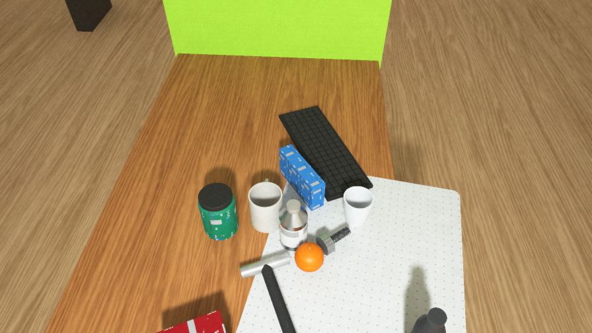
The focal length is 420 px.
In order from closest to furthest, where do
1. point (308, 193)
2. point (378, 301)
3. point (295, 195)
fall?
point (378, 301)
point (308, 193)
point (295, 195)

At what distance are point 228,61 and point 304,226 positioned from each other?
2.732 feet

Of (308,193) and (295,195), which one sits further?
(295,195)

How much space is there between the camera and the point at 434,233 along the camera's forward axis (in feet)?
3.28

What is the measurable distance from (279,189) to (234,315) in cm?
28.8

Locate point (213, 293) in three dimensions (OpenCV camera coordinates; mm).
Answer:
(-175, 269, 894)

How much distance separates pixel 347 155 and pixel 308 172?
0.18 m

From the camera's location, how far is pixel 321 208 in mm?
1051

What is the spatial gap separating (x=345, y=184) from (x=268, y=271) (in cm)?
32.1

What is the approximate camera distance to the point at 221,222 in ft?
3.06

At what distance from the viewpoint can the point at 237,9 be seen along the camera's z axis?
1.41m

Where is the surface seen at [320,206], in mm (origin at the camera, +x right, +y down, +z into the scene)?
(62, 100, 1053)

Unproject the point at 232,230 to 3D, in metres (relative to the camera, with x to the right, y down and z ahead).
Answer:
(-0.148, 0.148, 0.972)

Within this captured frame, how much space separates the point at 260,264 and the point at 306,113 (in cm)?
54.1

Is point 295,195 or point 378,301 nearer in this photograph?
point 378,301

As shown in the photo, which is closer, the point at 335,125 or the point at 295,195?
the point at 295,195

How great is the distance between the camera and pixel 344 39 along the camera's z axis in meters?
1.47

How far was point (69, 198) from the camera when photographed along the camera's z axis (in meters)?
2.09

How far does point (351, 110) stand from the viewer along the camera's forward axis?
4.344ft

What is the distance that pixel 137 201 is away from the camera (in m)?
1.07

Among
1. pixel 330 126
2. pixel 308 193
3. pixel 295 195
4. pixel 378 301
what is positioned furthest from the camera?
pixel 330 126

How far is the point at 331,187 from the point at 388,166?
190mm

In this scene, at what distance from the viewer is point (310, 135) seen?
3.981ft
